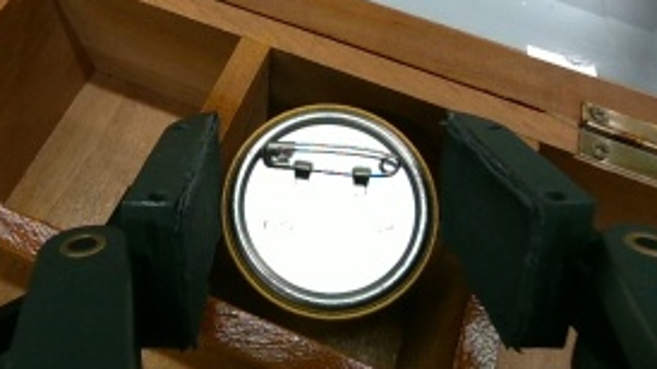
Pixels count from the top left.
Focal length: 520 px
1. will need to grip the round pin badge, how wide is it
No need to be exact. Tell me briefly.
Looks like 4 centimeters.
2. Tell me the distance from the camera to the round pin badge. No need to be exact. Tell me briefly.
Maybe 9 centimeters.
